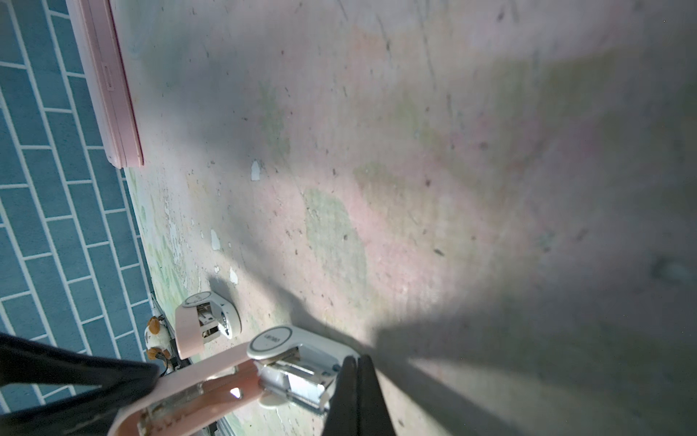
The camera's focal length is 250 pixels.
[INFO] fingertips to the pink cover at <90, 12> along approach axis: 0.290 m
[INFO] sideways offset of the pink cover at <90, 12> from fingertips: 0.291 m left
